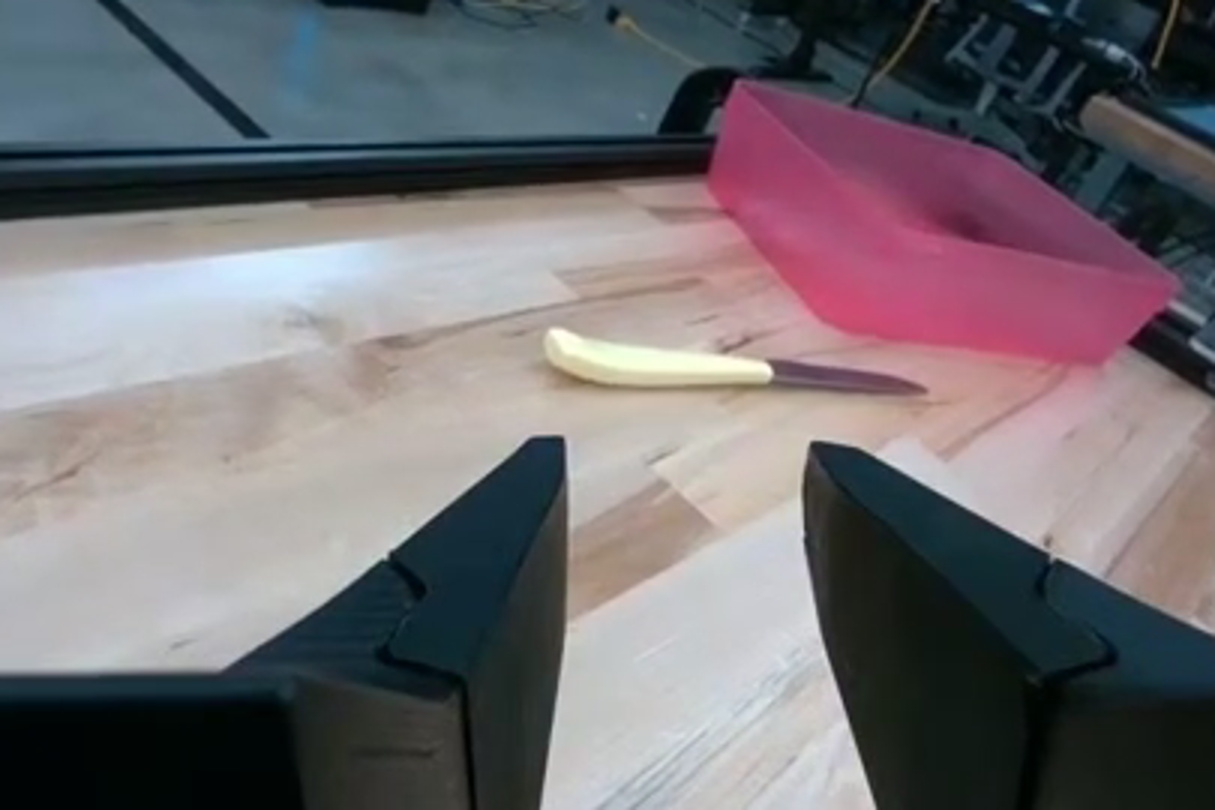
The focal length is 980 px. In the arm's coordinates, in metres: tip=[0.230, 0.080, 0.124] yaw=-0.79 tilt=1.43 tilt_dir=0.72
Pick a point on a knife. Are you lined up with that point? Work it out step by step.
Knife: at (610, 364)
Where the gripper would land if it went straight down: below the picture
Offset right in the picture ≈ 0.043 m
Offset up in the picture ≈ 0.236 m
Picture right, in the arm's axes = (cos(yaw), sin(yaw)) = (cos(-0.79), sin(-0.79)) = (0.704, -0.710)
Picture up, in the arm's axes = (-sin(yaw), cos(yaw)) = (0.710, 0.704)
Move = offset right × picture right + offset up × picture up = 0.043 × (0.704, -0.710) + 0.236 × (0.710, 0.704) = (0.198, 0.136) m
Target = tip + move = (0.230, 0.080) + (0.198, 0.136) = (0.428, 0.216) m
Length of the move = √(0.198² + 0.136²) = 0.240 m
Lined up (within 0.02 m)? 0.240 ≥ 0.02, so no
